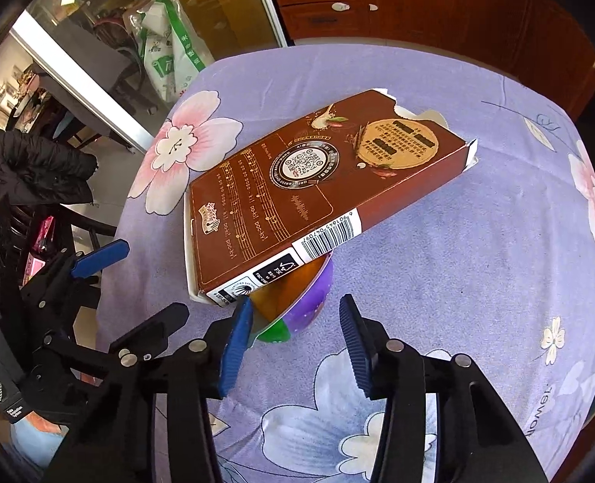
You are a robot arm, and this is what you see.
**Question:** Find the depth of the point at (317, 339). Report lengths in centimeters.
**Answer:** 13.9 cm

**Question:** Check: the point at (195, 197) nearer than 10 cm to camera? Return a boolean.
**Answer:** False

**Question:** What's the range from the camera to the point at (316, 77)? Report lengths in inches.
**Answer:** 8.1 in

